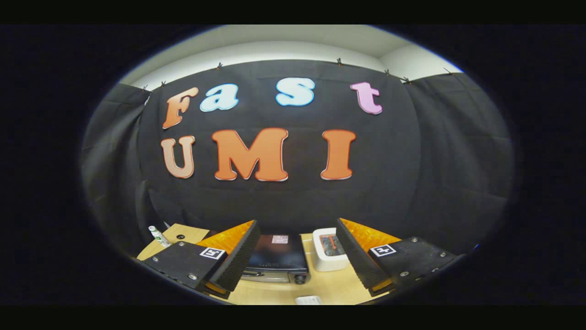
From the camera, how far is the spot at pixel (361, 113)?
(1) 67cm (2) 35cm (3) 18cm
1
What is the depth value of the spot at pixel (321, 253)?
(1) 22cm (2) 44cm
2
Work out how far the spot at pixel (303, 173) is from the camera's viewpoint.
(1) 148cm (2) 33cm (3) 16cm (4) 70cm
4
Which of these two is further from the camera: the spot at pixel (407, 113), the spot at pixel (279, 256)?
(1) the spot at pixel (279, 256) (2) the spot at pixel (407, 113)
2
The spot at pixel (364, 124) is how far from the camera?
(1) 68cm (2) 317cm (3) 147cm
1
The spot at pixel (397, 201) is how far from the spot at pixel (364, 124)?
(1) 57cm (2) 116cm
1
